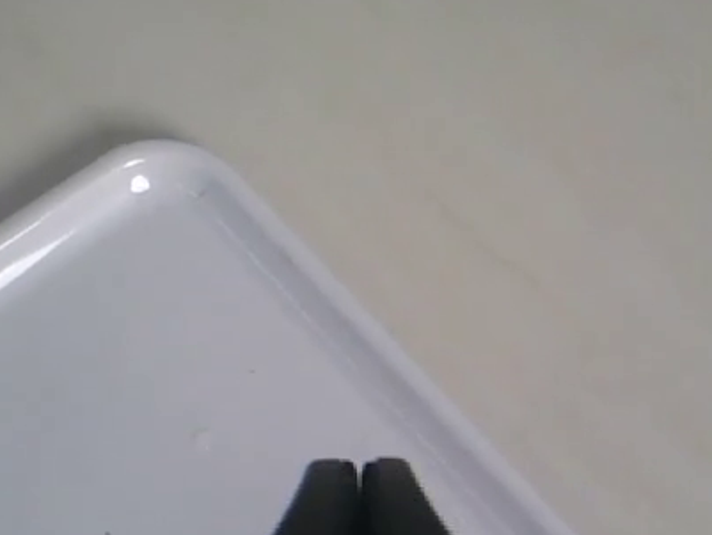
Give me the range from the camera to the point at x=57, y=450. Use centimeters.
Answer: 25.9
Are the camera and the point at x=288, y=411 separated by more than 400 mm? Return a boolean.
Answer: False
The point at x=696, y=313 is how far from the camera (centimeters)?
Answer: 32.6
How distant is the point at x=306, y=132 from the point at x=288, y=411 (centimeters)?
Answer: 10.3
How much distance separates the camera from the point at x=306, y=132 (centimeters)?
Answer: 31.8
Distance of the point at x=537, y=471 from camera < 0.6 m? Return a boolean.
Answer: True
